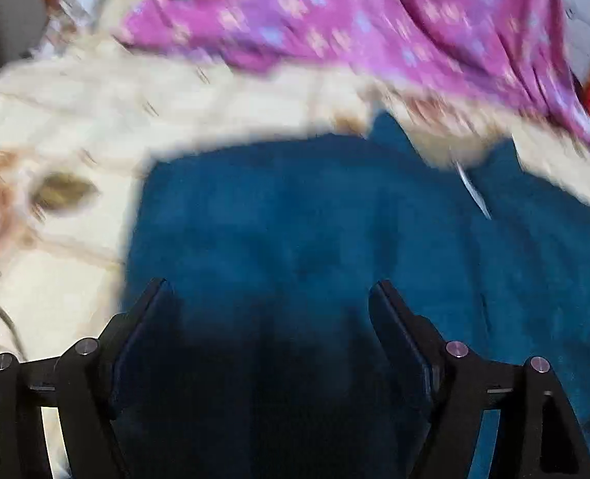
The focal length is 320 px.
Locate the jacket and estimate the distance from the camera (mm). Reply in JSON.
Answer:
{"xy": [326, 231], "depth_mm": 184}

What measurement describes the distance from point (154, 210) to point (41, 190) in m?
0.155

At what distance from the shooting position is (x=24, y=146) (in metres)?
0.249

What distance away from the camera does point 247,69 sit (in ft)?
1.318

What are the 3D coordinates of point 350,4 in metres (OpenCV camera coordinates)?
(0.116, -0.437, 0.474)

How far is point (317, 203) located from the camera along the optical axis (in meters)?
0.196

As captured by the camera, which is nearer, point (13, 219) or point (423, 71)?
point (13, 219)

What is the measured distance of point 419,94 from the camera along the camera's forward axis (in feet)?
1.467

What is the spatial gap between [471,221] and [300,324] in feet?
0.454

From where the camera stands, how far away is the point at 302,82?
15.94 inches

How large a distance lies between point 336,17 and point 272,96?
261 millimetres

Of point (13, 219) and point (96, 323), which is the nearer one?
point (96, 323)

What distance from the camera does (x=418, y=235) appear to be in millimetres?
183

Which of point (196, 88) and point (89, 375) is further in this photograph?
point (196, 88)

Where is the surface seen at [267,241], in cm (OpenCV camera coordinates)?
(-1.5, 0.1, 17.3)

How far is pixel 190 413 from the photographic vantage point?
4.31 inches

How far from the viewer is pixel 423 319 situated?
0.091 m

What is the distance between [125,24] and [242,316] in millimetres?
585
